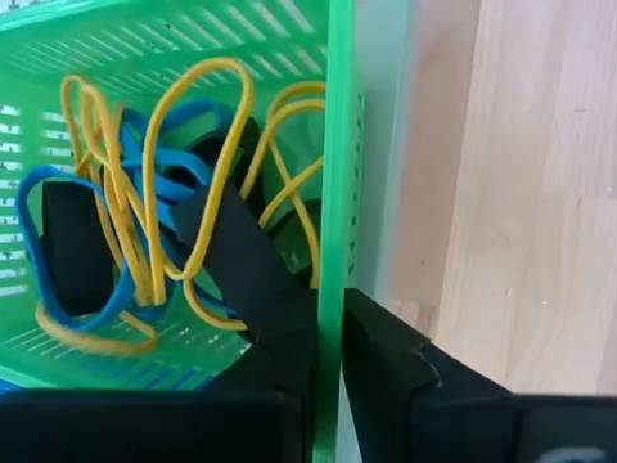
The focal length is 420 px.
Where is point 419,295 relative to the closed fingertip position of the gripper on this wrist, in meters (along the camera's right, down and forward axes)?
(0.071, 0.024, 0.180)

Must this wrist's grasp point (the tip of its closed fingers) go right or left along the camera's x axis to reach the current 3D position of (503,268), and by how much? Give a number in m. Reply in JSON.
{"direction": "right", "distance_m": 0.117}

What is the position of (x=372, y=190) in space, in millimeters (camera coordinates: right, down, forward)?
(44, -28, 295)

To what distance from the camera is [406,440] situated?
0.061 m

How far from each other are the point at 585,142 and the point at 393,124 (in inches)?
4.33

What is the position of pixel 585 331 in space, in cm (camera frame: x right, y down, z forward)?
(16.5, 6.0, 25.3)

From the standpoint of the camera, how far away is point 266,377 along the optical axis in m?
0.061

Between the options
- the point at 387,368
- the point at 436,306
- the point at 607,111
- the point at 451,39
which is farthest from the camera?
the point at 436,306

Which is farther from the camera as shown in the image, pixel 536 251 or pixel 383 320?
pixel 536 251

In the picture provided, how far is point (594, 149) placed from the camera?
0.241 meters

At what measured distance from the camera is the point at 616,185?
23.9 centimetres

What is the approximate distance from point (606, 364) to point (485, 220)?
0.108 metres

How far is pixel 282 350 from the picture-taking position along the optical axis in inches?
2.77

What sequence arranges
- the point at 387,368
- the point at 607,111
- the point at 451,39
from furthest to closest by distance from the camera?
1. the point at 451,39
2. the point at 607,111
3. the point at 387,368

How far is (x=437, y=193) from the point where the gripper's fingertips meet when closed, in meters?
0.191

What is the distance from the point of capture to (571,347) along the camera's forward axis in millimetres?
258

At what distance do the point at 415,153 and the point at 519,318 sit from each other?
0.124 meters

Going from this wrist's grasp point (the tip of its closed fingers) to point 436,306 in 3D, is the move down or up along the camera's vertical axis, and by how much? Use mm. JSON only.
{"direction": "down", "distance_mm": 31}

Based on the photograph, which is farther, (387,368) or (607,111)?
(607,111)

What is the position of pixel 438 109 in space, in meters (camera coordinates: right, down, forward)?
(0.083, -0.078, 0.271)

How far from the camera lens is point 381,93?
284 mm

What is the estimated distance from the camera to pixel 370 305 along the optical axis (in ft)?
0.311

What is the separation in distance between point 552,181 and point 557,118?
0.119ft

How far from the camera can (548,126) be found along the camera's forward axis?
9.79 inches

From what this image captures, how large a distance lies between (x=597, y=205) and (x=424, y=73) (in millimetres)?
128

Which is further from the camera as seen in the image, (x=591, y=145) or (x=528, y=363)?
(x=528, y=363)

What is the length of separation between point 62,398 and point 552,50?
11.35 inches
